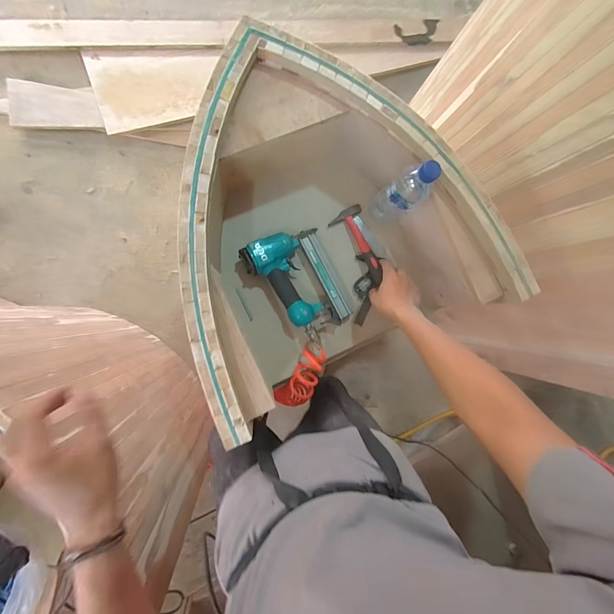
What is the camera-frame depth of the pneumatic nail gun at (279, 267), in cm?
66.0
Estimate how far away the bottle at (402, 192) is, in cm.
61.3
